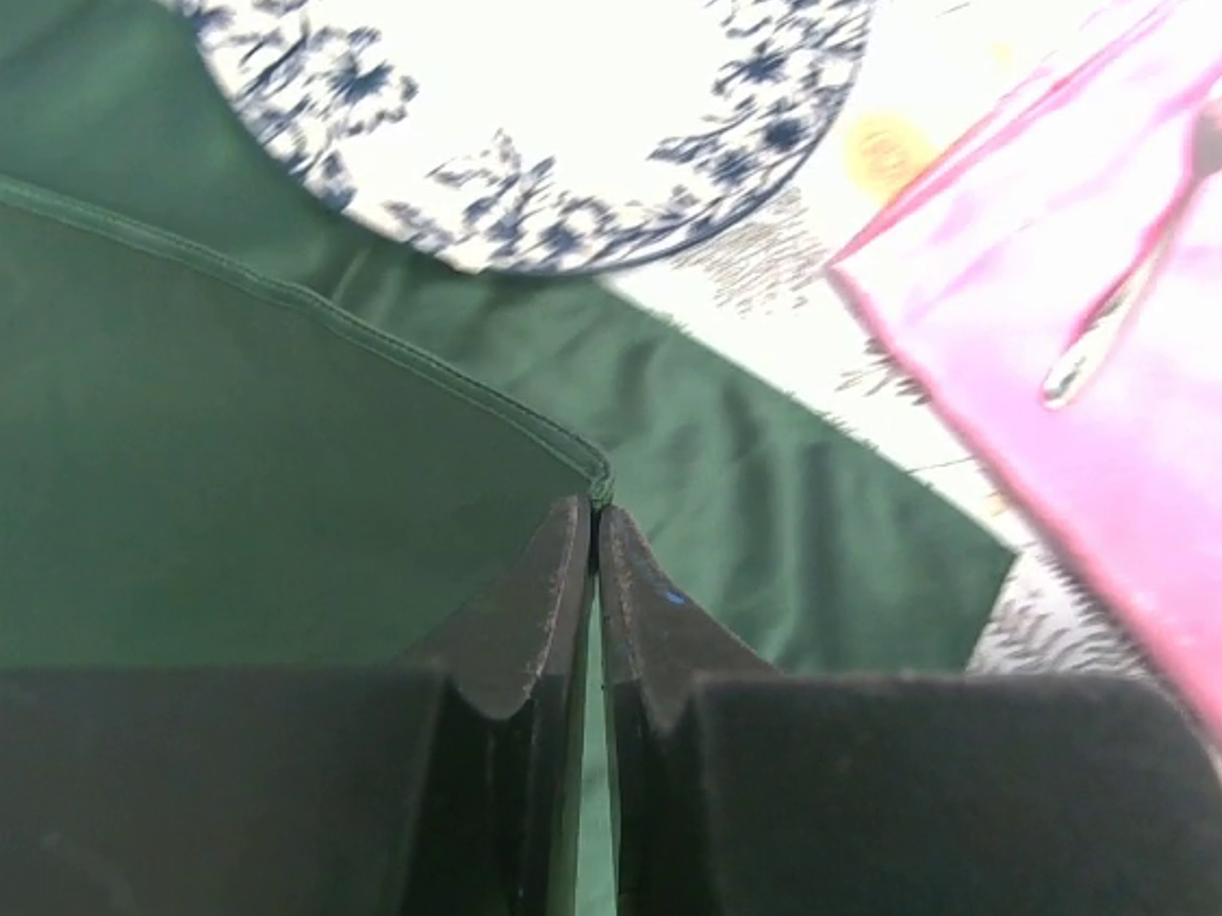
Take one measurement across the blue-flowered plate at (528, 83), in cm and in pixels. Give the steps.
Actual size ~ 19.2 cm
Edges: (220, 83), (849, 83)
Size in the image = 849 - 220 = 629 px
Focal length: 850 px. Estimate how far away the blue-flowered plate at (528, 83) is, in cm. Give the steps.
Distance from the camera = focal length * actual size / size in the image = 850 * 19.2 / 629 = 25.9 cm
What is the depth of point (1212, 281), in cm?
31.0
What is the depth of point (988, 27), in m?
0.306
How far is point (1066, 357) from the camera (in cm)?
30.2
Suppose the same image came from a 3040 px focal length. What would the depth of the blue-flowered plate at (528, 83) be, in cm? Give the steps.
Distance from the camera = focal length * actual size / size in the image = 3040 * 19.2 / 629 = 92.8 cm
